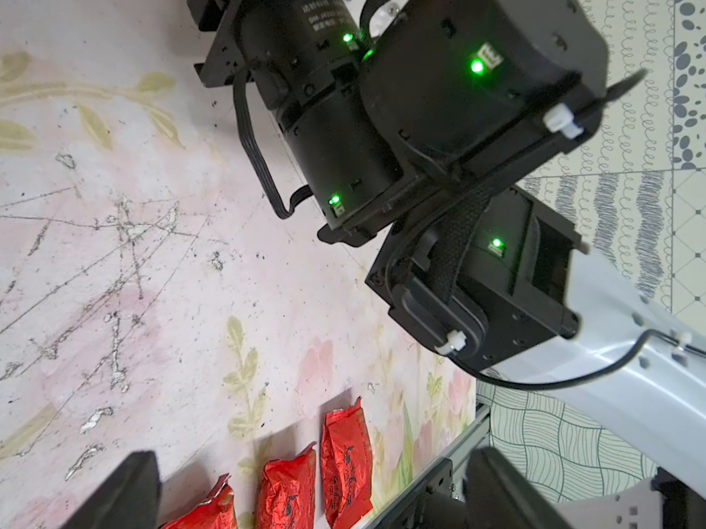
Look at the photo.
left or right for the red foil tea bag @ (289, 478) Left.
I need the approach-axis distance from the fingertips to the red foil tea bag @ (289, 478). Approx. 0.147 meters.
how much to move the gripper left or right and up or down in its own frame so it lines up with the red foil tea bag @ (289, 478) 0.018 meters to the left, then 0.213 meters down.
